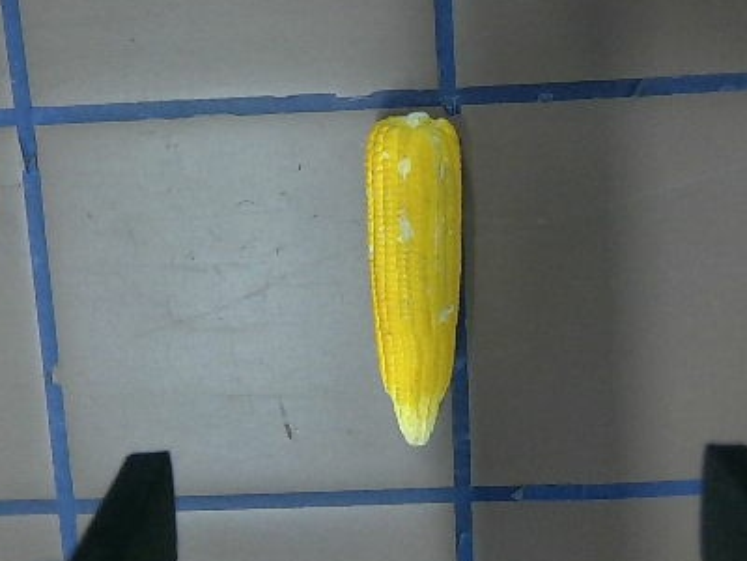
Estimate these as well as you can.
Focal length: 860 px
The approach-axis offset between the TCP and the corn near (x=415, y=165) is 27.5 cm.
In the gripper's camera frame, the direction toward the corn is up.
